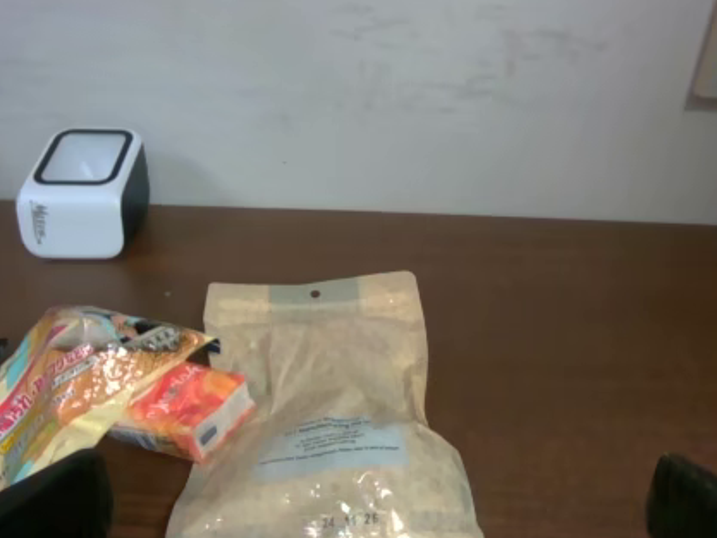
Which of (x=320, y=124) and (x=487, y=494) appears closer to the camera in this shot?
(x=487, y=494)

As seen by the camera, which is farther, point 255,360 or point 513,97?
point 513,97

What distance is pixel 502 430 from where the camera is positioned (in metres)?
0.34

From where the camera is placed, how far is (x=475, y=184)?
62.6 cm

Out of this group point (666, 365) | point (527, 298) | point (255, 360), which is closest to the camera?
point (255, 360)

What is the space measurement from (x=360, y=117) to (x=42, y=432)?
425mm

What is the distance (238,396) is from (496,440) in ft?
0.50

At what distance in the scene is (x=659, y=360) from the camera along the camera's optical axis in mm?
398

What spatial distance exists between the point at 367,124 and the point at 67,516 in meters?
0.55

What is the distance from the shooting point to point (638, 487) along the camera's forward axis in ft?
0.98

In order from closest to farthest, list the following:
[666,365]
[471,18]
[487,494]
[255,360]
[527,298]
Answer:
[487,494] < [255,360] < [666,365] < [527,298] < [471,18]

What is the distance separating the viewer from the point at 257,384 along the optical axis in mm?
339

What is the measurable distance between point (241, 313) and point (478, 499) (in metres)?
0.20

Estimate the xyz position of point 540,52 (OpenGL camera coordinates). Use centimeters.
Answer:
(18.4, 21.8, -55.6)

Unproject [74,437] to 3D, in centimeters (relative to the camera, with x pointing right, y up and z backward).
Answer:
(-14.1, -8.4, -28.0)

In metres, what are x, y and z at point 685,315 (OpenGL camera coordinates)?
(0.273, -0.039, -0.454)

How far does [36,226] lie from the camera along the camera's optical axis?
50.0 cm

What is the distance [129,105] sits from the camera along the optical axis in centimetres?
59.2

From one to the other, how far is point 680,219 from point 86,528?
70.1 centimetres

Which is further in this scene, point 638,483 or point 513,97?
point 513,97

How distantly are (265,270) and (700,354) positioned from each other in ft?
1.18

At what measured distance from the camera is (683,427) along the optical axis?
0.34m

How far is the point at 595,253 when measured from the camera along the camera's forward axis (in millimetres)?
552
